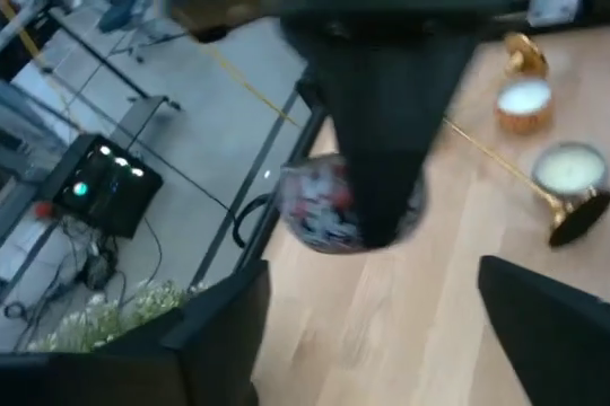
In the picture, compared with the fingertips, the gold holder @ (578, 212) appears higher.
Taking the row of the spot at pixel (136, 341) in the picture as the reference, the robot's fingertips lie above it.
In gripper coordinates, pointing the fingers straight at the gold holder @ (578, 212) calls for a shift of 8 inches to the right and 2 inches down.
